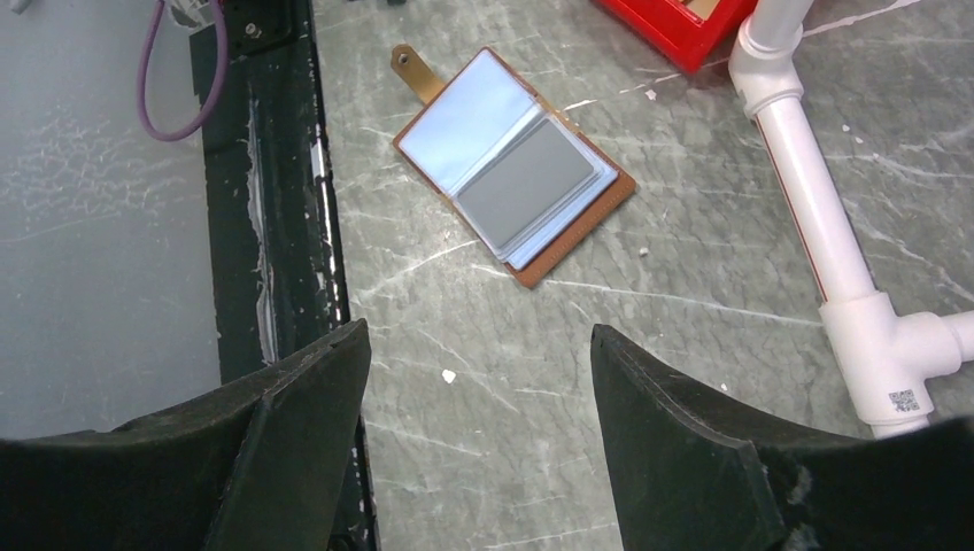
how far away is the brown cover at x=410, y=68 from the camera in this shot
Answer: 37.7 cm
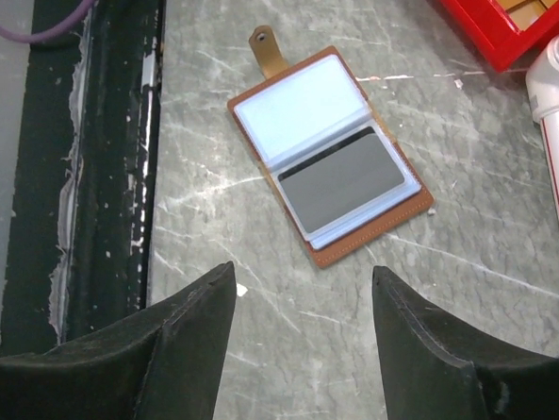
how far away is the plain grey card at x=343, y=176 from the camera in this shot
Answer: 31.9 cm
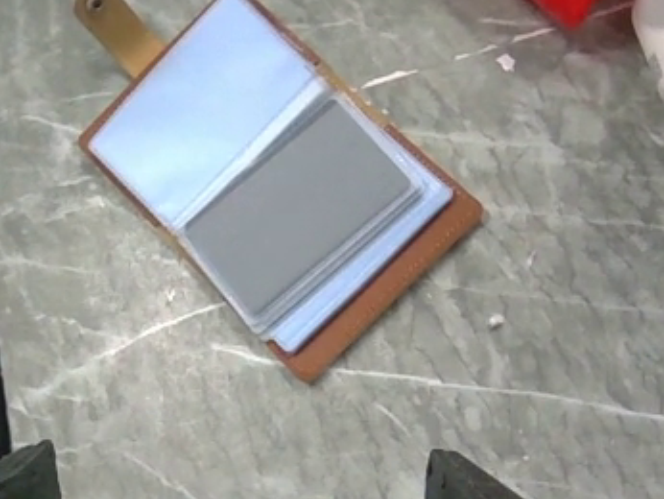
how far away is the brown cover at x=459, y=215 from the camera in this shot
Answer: 34.1 cm
